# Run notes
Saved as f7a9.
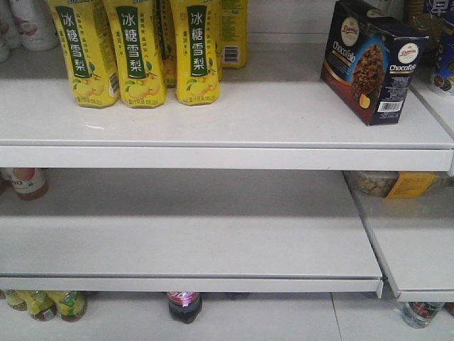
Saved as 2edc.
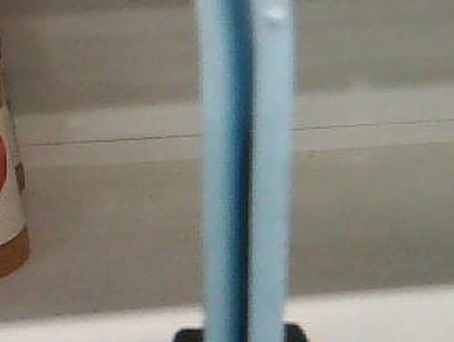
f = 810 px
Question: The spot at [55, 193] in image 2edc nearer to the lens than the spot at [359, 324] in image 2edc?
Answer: Nope.

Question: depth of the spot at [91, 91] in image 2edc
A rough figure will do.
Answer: Roughly 26 in.

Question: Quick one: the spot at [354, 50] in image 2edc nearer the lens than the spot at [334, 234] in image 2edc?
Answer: Nope.

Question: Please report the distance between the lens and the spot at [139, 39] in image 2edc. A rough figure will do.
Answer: Roughly 25 in.

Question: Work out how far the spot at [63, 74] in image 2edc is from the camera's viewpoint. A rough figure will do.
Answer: Roughly 25 in.

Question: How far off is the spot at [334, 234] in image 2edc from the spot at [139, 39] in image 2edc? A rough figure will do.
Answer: Roughly 9 in.

